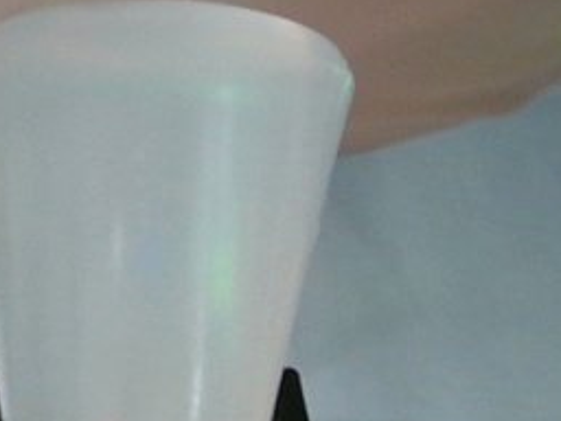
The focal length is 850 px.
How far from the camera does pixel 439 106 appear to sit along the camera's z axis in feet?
2.711

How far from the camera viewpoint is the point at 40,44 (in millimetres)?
131

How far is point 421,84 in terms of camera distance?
0.687 m

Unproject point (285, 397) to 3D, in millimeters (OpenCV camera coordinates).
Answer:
(1, 31, 148)

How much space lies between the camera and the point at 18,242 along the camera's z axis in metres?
0.137

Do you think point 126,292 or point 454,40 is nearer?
point 126,292

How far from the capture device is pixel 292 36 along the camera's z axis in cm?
13.5

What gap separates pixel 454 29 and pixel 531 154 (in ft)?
3.678

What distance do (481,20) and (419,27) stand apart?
0.038 meters

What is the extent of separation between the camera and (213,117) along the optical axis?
5.04 inches

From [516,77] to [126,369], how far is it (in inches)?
26.52

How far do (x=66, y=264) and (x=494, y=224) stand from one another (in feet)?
5.258

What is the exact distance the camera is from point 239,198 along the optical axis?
13.1 cm

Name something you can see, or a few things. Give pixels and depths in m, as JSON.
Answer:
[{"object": "bottle", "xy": [154, 316], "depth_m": 0.129}]

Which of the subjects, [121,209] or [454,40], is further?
[454,40]

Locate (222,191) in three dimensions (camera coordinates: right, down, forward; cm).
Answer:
(-0.9, -0.3, 13.0)

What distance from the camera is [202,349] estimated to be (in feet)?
0.429
